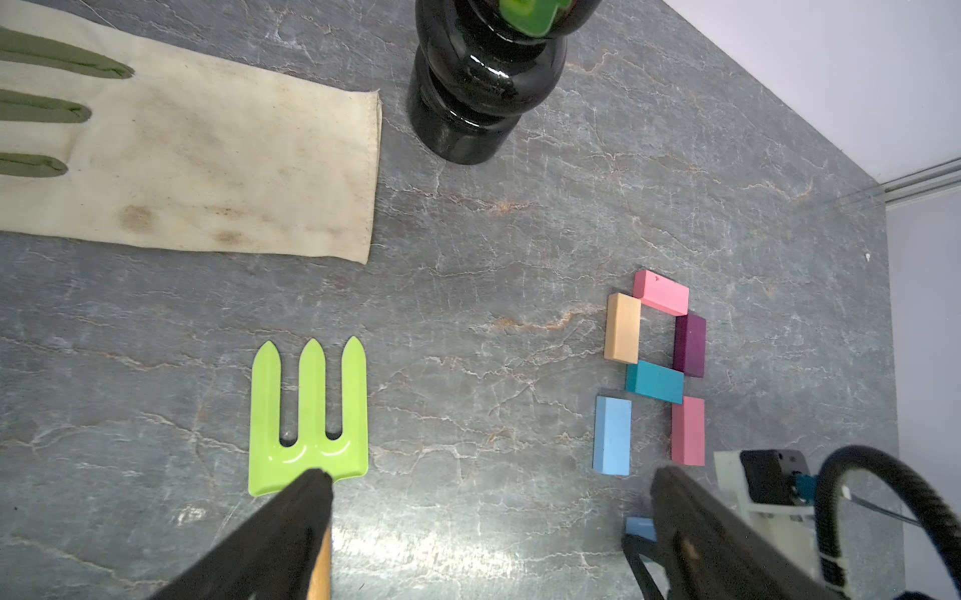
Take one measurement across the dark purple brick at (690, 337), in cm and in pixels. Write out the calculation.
True size: about 6.3 cm
Edge pixels: (688, 376), (692, 312)
Apparent size = sqrt((692 - 688)^2 + (376 - 312)^2) = 64 px
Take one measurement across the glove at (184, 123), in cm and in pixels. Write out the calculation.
True size: about 13.0 cm
Edge pixels: (170, 249), (193, 51)
Apparent size = sqrt((193 - 170)^2 + (249 - 51)^2) = 199 px
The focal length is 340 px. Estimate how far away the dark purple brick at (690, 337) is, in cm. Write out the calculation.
Distance = focal length * true size / apparent size = 340 * 6.3 / 64 = 33.5 cm
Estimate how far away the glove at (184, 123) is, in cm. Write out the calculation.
Distance = focal length * true size / apparent size = 340 * 13.0 / 199 = 22.2 cm
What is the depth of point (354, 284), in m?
0.250
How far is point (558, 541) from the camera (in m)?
0.278
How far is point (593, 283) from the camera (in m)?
0.331
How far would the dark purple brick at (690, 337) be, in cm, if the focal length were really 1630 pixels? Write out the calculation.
Distance = focal length * true size / apparent size = 1630 * 6.3 / 64 = 160.5 cm
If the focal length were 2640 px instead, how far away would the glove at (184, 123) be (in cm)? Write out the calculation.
Distance = focal length * true size / apparent size = 2640 * 13.0 / 199 = 172.5 cm
